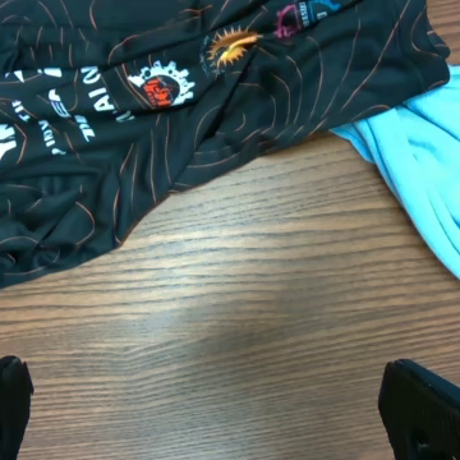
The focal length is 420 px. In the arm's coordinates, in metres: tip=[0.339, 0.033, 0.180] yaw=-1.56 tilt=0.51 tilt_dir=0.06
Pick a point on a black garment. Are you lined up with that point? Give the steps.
Black garment: pixel (166, 88)
Where the gripper would land: (213, 303)
Gap right in the image ≈ -0.031 m
Gap up in the image ≈ 0.146 m
Image right, in the arm's axes = (cos(yaw), sin(yaw)) = (cos(-1.56), sin(-1.56)) = (0.011, -1.000)
Image up, in the arm's axes = (-sin(yaw), cos(yaw)) = (1.000, 0.011)
Move = gap right × image right + gap up × image up = -0.031 × (0.011, -1.000) + 0.146 × (1.000, 0.011) = (0.146, 0.033) m
Target = tip + move = (0.339, 0.033) + (0.146, 0.033) = (0.485, 0.066) m
Distance to move = √(0.146² + 0.033²) = 0.150 m
Lined up (within 0.02 m)? 0.150 ≥ 0.02, so no
